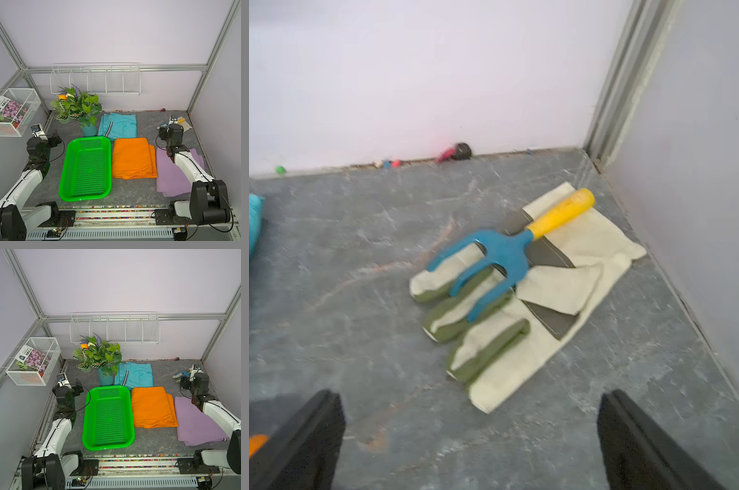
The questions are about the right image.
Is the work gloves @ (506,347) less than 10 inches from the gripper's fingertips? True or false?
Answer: True.
